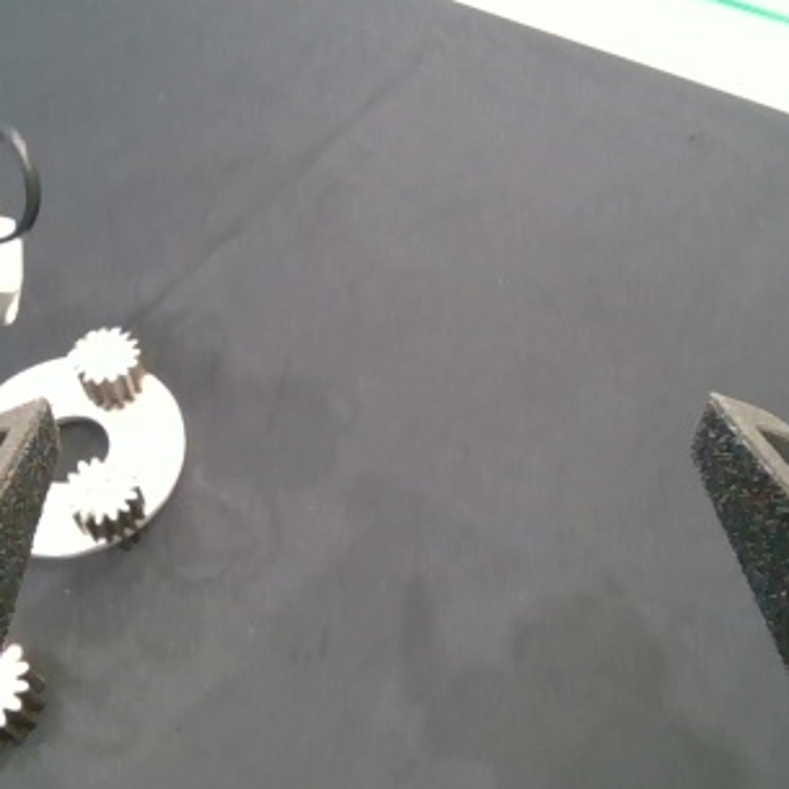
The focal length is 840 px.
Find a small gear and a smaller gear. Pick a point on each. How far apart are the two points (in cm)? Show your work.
Small gear: at (107, 355), depth ≈ 51.3 cm
Smaller gear: at (14, 710), depth ≈ 41.6 cm
Gap across the image ≈ 19.0 cm
Depth gap = 51.3 - 41.6 = 9.7 cm
Distance = √(gap across the image² + depth gap²) = √(19.0² + 9.7²) = 21.3 cm
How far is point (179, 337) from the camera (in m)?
0.56
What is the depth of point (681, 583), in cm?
45.7
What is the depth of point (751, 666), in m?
0.43
